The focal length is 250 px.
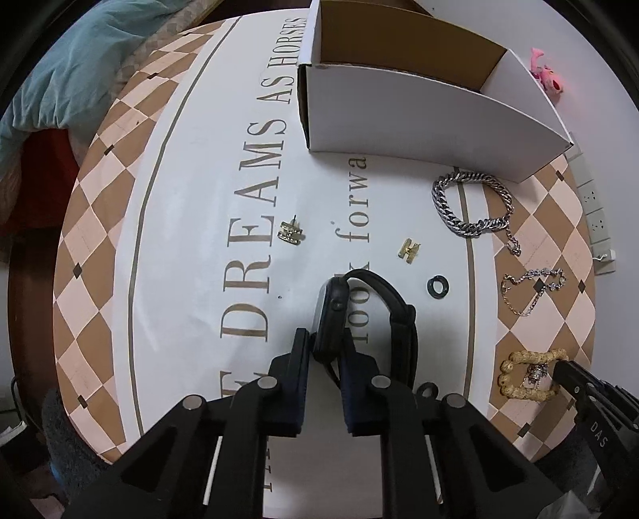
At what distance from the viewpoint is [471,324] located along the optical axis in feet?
0.428

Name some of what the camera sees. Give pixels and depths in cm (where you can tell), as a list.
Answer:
- open white cardboard box (419, 116): 10.4 cm
- black smartwatch (333, 315): 10.5 cm
- heavy silver chain bracelet (471, 203)
- thin gem chain (531, 288)
- dark ring (437, 286)

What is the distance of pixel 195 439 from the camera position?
0.053 metres

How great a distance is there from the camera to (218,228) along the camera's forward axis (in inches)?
5.43

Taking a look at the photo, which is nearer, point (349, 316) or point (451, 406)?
point (451, 406)

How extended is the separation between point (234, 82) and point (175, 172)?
10.2 cm

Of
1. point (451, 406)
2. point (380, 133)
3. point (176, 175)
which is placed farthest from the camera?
point (176, 175)

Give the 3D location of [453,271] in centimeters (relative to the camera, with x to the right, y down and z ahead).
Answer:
(8.1, 0.0, 13.6)

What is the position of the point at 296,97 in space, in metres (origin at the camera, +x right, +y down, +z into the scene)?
(-0.020, -0.136, 0.156)

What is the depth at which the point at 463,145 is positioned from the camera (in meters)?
0.122

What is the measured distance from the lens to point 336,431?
12.0 cm

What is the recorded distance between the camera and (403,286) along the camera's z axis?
134mm

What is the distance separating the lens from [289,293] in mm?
132

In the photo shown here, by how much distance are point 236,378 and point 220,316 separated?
1.46 inches

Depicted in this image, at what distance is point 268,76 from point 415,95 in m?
0.145

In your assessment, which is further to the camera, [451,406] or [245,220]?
[245,220]

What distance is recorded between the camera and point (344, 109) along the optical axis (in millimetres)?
106

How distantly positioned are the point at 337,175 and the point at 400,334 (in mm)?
101
